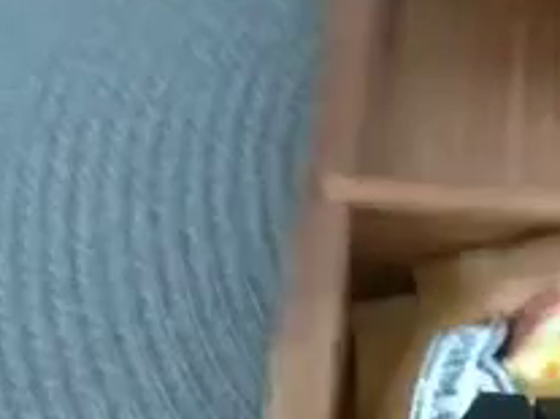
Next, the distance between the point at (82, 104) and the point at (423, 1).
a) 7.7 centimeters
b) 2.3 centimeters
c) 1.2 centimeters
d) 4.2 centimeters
a)
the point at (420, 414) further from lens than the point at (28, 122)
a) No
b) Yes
a)
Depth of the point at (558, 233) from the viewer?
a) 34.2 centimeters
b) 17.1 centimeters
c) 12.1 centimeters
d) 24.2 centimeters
c)
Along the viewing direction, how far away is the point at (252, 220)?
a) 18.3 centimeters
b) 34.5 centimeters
a)
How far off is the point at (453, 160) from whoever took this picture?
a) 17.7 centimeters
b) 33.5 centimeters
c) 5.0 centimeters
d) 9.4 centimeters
a)
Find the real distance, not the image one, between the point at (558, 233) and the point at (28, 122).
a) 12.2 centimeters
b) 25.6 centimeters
a)
